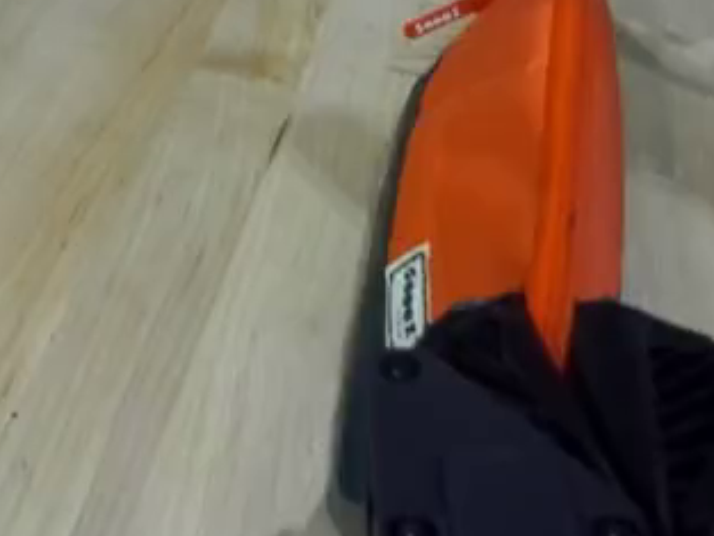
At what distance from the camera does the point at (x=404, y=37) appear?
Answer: Depth: 399mm.
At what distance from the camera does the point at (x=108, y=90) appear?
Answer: Depth: 344mm.
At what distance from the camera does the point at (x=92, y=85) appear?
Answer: Depth: 344mm.
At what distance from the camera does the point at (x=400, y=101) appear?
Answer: Depth: 371mm.
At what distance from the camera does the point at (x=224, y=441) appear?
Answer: Depth: 260mm.
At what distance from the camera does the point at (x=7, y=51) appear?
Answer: Depth: 348mm.
